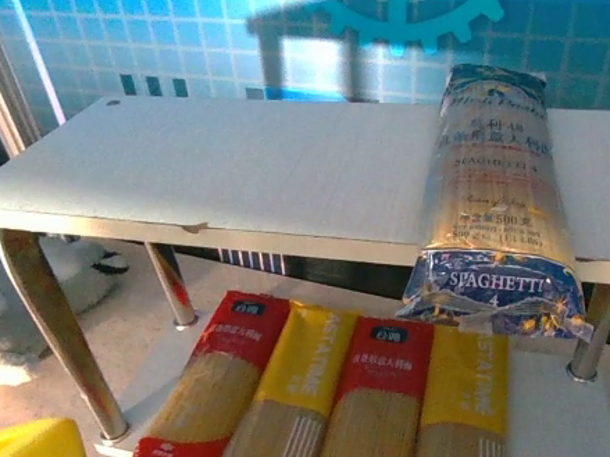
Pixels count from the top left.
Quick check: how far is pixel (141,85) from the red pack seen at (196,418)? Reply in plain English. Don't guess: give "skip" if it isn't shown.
It comes to 458 mm.
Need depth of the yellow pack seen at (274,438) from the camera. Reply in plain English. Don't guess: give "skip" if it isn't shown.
Estimated at 496 mm.
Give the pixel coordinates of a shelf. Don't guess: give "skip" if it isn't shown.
(245,170)
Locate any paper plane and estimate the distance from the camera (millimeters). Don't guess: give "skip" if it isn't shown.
skip
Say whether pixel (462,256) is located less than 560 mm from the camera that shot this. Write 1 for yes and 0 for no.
1
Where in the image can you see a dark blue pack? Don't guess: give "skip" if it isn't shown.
(493,203)
